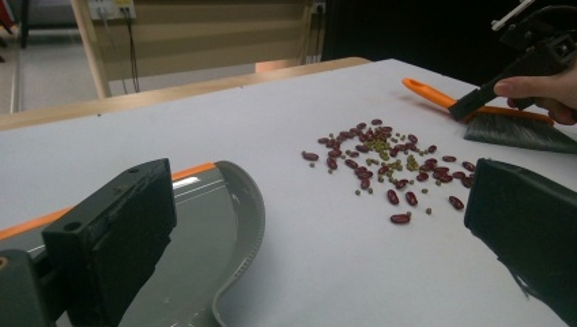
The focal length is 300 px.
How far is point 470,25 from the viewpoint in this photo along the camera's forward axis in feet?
2.723

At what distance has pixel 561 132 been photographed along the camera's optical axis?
0.379 m

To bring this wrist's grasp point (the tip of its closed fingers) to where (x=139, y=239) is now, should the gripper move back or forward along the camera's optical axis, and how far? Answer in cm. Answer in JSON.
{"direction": "back", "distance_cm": 4.3}

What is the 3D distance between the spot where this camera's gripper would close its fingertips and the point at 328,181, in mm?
169

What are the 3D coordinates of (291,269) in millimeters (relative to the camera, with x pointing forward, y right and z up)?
(198, 2, -71)

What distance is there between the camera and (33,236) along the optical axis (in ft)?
0.639

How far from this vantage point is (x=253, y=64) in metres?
1.729

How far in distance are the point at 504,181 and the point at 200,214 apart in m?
0.198

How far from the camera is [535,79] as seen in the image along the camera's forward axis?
0.328 m

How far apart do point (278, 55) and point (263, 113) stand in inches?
59.72

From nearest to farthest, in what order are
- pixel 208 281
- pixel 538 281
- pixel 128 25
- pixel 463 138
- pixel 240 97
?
1. pixel 538 281
2. pixel 208 281
3. pixel 463 138
4. pixel 240 97
5. pixel 128 25

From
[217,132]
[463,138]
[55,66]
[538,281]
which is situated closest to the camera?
[538,281]

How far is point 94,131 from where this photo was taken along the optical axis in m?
0.328

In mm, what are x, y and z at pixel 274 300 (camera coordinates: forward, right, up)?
(178, -9, -83)

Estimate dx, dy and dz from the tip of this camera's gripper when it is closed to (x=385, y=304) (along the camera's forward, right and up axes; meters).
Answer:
(0.067, 0.050, -0.079)

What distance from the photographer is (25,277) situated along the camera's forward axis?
0.048 metres

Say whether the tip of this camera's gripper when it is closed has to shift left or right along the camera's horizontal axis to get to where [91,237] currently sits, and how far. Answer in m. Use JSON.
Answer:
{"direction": "left", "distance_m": 0.047}

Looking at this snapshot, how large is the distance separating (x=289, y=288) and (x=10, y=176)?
0.260m

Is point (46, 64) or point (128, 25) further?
point (46, 64)

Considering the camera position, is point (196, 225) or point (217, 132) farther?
point (217, 132)

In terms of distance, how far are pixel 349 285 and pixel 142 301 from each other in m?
0.125

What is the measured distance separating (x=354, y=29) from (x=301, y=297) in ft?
4.532

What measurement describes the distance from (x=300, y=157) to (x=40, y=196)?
22.8 cm

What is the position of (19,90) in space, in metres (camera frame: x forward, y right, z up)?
(2.043, -1.872, 0.507)

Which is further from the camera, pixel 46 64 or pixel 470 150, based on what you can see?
pixel 46 64

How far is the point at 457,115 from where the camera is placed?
1.330 ft

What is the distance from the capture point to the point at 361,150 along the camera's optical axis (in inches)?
12.93
